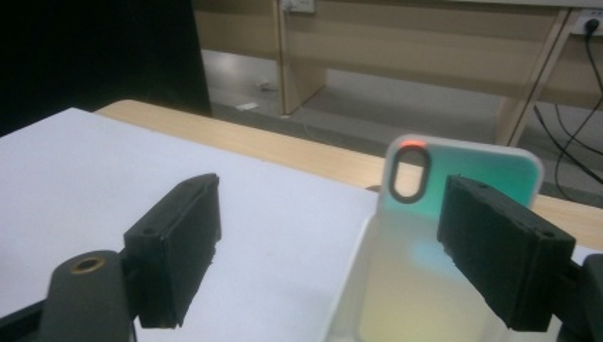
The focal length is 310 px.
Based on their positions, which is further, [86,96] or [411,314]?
[86,96]

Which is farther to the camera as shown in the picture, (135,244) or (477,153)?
(477,153)

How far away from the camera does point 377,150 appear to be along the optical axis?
5.281 feet

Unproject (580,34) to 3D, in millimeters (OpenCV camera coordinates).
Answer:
(998, -487, 1101)

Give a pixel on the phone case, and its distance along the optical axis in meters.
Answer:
[407, 250], 0.182 meters

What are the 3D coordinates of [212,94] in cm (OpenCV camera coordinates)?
(-62.9, -53.9, 218.1)

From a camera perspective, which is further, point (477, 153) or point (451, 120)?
point (451, 120)

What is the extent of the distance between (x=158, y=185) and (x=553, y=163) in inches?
71.10

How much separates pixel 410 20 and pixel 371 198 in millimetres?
1280

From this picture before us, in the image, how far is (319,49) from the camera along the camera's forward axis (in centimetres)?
158.8

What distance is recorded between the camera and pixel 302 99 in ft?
6.504

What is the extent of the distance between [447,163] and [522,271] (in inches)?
3.83

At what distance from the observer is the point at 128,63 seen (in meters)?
1.371

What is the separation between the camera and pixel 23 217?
0.326 m

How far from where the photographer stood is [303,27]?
61.03 inches

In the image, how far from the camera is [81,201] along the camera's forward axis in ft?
1.130

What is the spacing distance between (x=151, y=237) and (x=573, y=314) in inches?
3.41

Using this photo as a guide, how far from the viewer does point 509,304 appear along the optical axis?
0.232 feet
